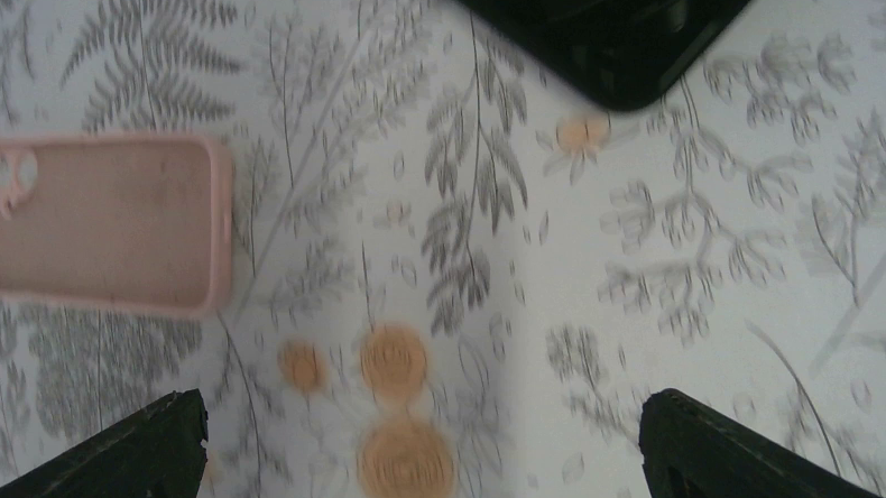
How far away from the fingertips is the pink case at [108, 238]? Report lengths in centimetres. 18.6
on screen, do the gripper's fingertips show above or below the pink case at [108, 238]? below
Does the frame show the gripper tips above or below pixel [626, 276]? below
